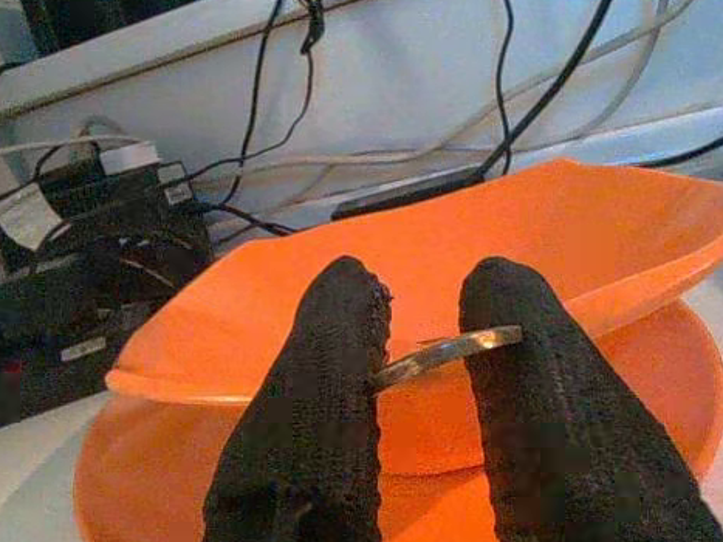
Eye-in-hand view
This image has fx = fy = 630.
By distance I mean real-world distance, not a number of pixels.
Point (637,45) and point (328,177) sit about 297 mm from each other.
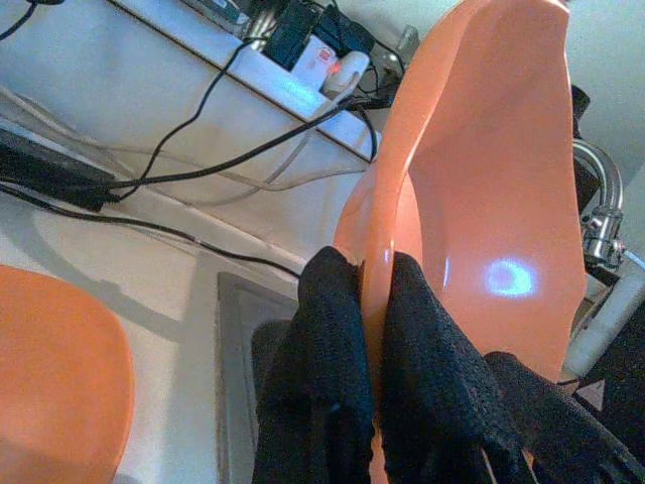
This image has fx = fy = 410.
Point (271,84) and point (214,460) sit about 406 mm from each other.
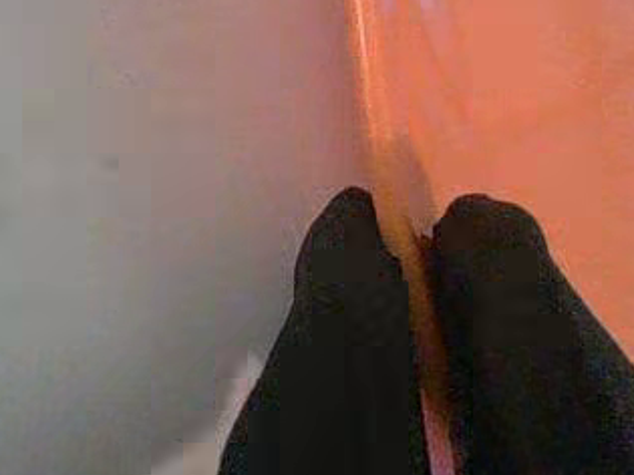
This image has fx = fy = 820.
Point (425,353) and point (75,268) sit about 43 mm from each other.
